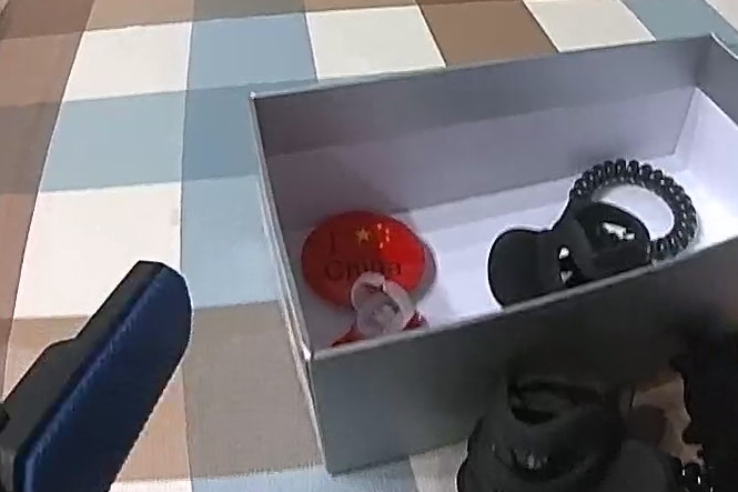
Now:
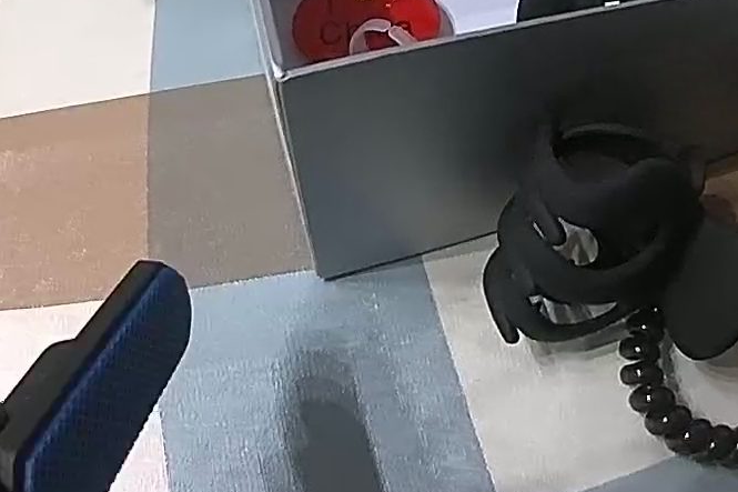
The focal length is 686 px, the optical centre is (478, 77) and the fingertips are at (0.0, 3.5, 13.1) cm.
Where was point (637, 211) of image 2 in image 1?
[574, 441]
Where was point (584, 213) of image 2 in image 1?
[532, 445]
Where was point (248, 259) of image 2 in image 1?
[270, 456]
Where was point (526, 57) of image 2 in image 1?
[491, 334]
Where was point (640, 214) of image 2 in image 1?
[577, 443]
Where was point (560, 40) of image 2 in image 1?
[518, 321]
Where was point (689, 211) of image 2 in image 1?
[615, 437]
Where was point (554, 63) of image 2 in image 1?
[512, 338]
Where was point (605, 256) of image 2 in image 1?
[549, 469]
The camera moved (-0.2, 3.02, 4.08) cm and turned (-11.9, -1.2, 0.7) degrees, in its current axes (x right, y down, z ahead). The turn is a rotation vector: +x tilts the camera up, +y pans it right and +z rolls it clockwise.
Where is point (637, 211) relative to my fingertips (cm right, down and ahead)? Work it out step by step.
Match in image 1: (574, 441)
Lens distortion: too large to triangulate
Depth by eye ≈ 11.5 cm
Right of the camera = (x - centre x) × depth / focal length = (637 - 478) × 11.5 / 686 = 2.7 cm
Down from the camera = (y - centre y) × depth / focal length = (211 - 77) × 11.5 / 686 = 2.2 cm
From the fingertips = (right, down, depth) - fingertips = (2.7, 2.2, 11.5) - (0.0, 3.5, 13.1) = (2.7, -1.3, -1.6) cm
Between the fingers? maybe
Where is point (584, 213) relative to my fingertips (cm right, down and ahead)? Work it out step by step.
Match in image 1: (532, 445)
Lens distortion: too large to triangulate
Depth by eye ≈ 11.2 cm
Right of the camera = (x - centre x) × depth / focal length = (584 - 478) × 11.2 / 686 = 1.7 cm
Down from the camera = (y - centre y) × depth / focal length = (213 - 77) × 11.2 / 686 = 2.2 cm
From the fingertips = (right, down, depth) - fingertips = (1.7, 2.2, 11.2) - (0.0, 3.5, 13.1) = (1.7, -1.3, -1.9) cm
Between the fingers? maybe
